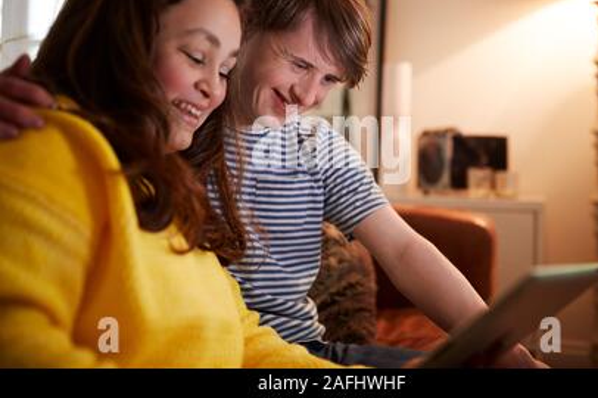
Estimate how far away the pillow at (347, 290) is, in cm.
141.1
